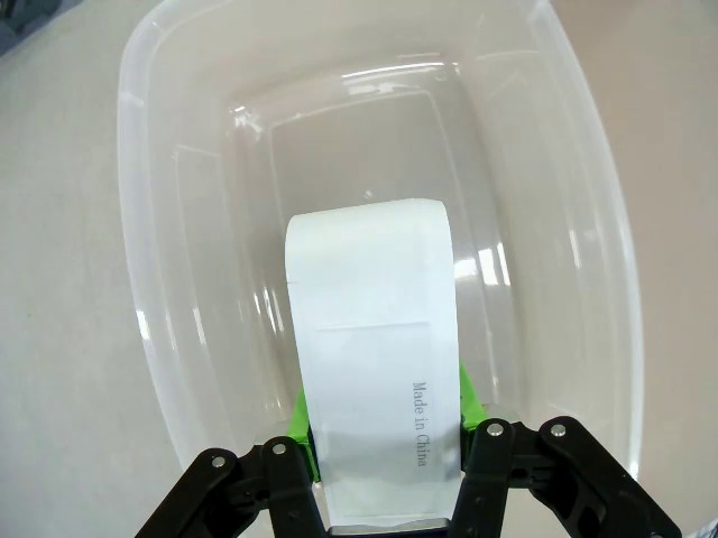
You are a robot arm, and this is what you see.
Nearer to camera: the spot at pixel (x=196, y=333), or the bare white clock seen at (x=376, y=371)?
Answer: The bare white clock seen at (x=376, y=371).
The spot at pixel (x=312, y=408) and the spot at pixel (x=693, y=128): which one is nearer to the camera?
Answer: The spot at pixel (x=312, y=408).
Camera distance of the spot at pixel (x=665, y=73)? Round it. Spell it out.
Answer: Twenty-four centimetres.
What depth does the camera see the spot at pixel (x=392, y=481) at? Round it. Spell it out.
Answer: Twelve centimetres.
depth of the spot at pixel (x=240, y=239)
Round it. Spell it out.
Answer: Twenty-six centimetres.
